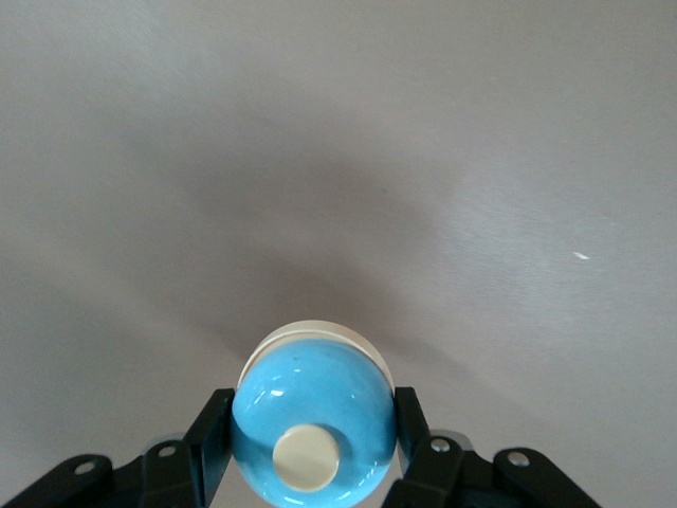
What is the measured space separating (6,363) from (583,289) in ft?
1.10

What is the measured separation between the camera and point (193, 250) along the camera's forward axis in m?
0.23

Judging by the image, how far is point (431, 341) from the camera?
8.55 inches

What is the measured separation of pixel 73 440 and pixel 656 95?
373 millimetres

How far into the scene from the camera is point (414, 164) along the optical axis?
20.8 cm

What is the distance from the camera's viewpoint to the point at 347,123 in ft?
0.69

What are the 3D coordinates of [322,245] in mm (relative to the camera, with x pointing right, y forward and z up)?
(-10, 218, 6)

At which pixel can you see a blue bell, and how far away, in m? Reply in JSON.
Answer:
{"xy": [314, 424], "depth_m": 0.121}

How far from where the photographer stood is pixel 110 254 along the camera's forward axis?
23.3cm

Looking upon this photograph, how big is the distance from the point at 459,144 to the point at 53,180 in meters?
0.23

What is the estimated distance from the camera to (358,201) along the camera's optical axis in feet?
0.70

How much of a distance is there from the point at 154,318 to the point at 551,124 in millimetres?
235

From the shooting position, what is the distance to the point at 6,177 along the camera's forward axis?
235 millimetres

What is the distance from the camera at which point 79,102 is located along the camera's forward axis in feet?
0.73

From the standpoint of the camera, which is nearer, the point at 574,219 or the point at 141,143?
the point at 574,219

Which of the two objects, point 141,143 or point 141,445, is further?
point 141,445

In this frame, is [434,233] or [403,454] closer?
[403,454]

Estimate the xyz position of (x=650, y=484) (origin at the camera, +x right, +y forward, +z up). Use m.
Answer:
(0.162, 0.213, -0.120)
